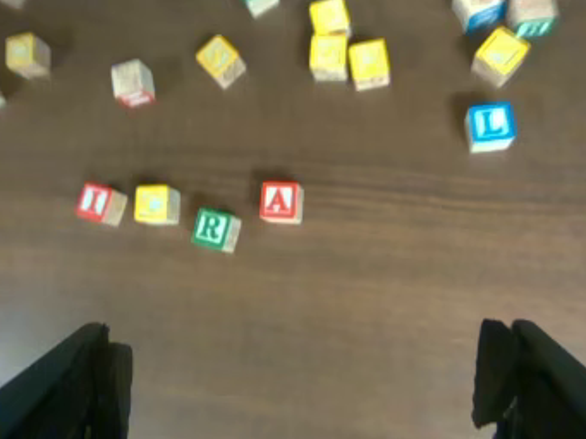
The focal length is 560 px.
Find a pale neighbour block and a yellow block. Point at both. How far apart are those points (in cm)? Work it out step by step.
Pale neighbour block: pixel (133, 81), depth ≈ 52.9 cm
Yellow block: pixel (329, 9), depth ≈ 50.1 cm
Difference in the image plane ≈ 19.3 cm
Depth difference = 52.9 - 50.1 = 2.8 cm
Total distance = sqrt(difference in the image plane^2 + depth difference^2) = sqrt(19.3^2 + 2.8^2) = 19.5 cm
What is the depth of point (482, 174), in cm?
46.4
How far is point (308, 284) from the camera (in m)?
0.473
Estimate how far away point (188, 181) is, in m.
0.522
